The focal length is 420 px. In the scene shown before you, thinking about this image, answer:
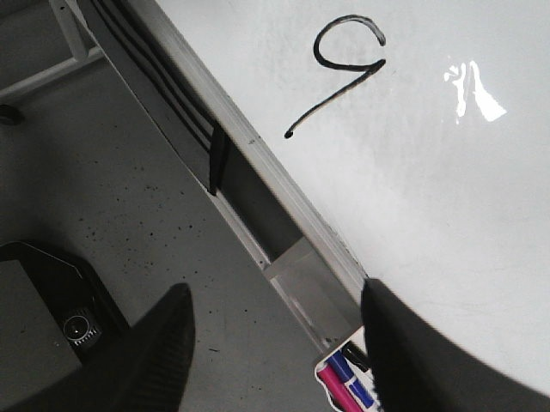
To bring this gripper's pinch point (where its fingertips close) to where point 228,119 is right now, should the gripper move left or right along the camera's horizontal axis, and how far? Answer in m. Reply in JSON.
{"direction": "left", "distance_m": 0.040}

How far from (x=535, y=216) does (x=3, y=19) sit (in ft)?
4.572

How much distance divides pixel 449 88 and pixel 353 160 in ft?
0.240

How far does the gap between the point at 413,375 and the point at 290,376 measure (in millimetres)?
1073

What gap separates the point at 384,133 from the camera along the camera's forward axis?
0.890 ft

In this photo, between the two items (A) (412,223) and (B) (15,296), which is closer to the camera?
(A) (412,223)

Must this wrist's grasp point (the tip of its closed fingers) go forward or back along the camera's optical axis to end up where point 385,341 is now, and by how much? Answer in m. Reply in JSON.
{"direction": "back", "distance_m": 0.026}

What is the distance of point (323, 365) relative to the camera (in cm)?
43.1

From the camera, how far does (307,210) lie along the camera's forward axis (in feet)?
1.021

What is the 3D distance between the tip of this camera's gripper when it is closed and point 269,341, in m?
1.019

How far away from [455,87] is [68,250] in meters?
1.040

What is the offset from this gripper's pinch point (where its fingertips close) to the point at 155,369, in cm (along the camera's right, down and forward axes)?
(-2.3, 0.0, -4.0)

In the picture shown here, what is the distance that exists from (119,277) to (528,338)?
3.210 feet

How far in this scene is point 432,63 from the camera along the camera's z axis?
0.248 m

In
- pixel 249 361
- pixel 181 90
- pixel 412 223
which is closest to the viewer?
pixel 412 223

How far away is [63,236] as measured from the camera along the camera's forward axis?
1.061m

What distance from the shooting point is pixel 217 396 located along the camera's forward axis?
3.351 feet

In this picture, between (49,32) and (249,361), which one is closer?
(249,361)

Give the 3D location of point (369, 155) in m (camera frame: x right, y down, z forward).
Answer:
(0.061, -0.027, 0.280)

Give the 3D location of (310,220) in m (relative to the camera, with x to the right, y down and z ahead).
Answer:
(0.024, 0.017, 0.311)

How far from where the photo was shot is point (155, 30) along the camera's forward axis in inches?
13.34

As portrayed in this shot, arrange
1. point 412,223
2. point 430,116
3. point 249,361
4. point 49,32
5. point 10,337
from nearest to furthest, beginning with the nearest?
point 430,116 < point 412,223 < point 10,337 < point 249,361 < point 49,32

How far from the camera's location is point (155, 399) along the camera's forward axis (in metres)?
0.078

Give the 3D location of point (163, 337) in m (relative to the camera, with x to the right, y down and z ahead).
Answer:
(-0.023, 0.028, 0.084)

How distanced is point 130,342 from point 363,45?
23.6 centimetres

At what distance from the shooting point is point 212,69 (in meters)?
0.326

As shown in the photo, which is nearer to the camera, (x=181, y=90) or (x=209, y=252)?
(x=181, y=90)
